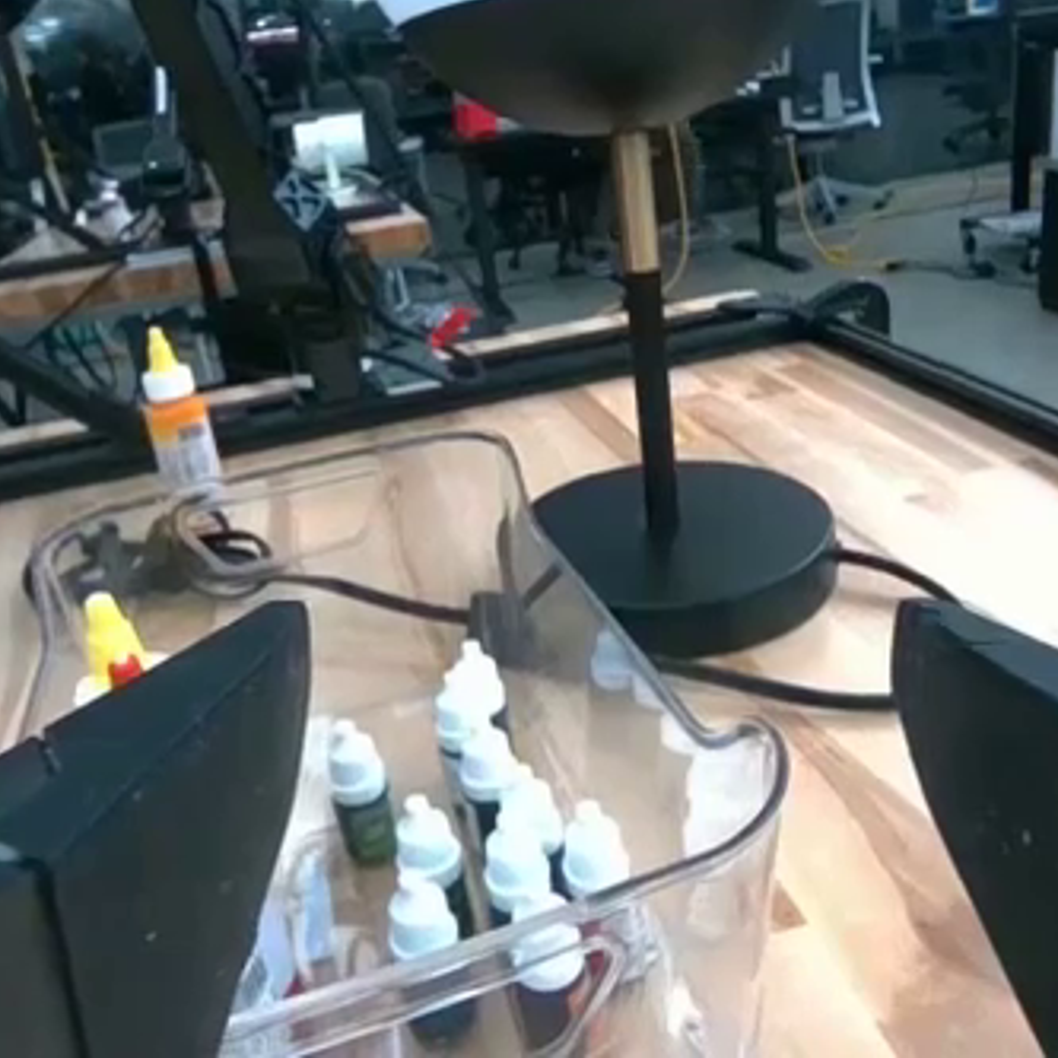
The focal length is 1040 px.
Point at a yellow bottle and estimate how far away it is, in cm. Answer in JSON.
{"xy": [176, 411], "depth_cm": 59.4}
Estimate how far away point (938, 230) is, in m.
4.28
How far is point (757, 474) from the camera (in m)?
0.52
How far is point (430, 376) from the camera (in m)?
0.78
